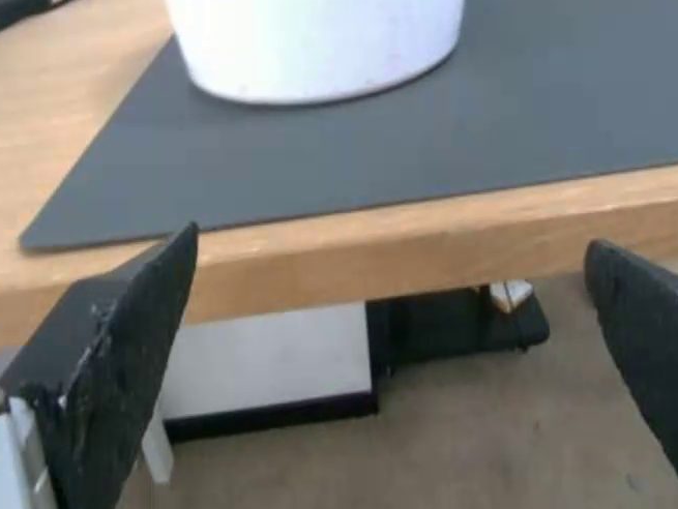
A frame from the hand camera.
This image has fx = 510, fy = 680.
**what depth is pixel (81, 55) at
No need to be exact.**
Its depth is about 46 centimetres.

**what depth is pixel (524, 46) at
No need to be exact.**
Its depth is about 33 centimetres.

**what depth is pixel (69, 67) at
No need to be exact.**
Its depth is about 43 centimetres.

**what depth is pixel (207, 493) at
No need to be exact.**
Its depth is about 108 centimetres.

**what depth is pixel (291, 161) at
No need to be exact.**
Its depth is about 25 centimetres.

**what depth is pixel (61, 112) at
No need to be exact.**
Its depth is about 35 centimetres.

